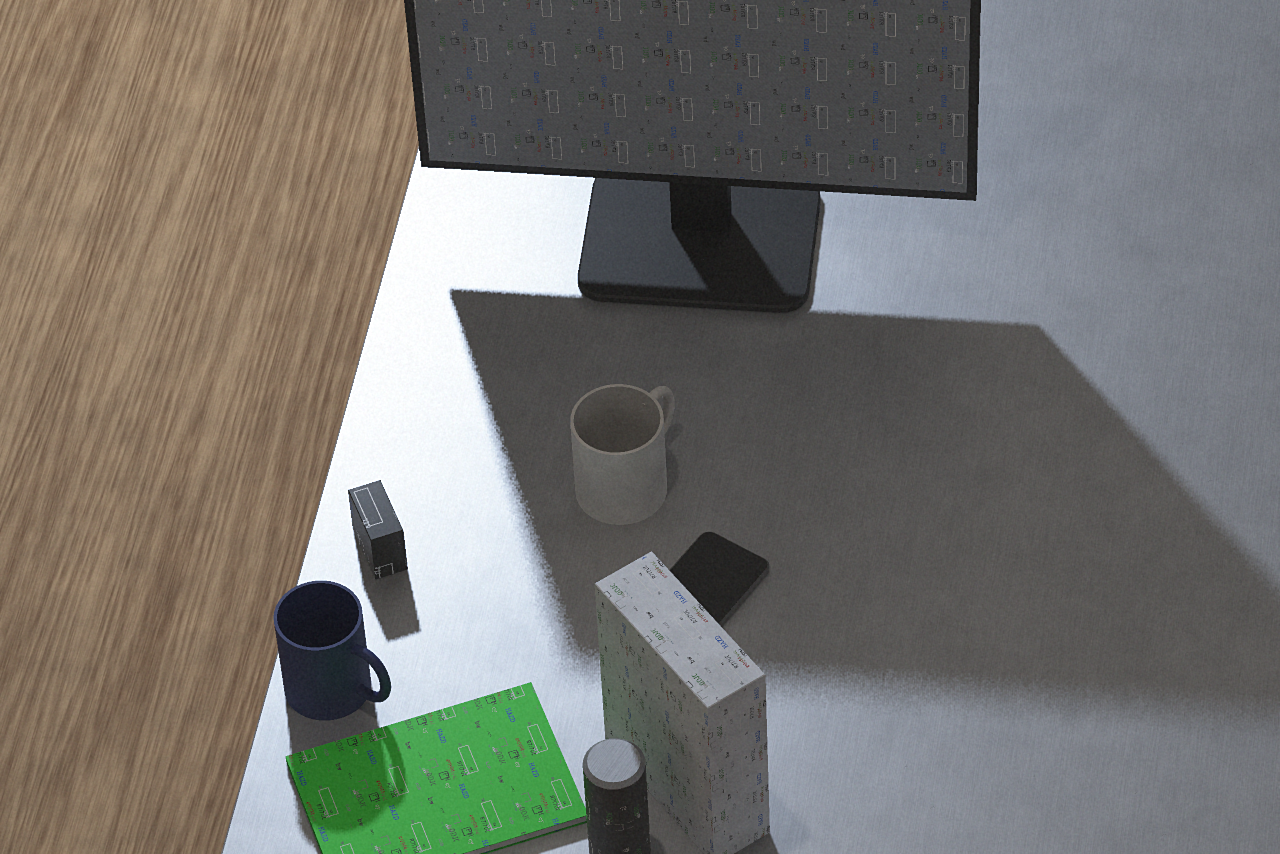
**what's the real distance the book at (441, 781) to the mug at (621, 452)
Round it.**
35 cm

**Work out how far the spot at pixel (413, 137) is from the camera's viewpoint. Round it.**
577 cm

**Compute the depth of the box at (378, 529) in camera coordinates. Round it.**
447 cm

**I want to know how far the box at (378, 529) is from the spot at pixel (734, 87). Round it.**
53 cm

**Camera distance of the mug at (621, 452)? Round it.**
446 cm

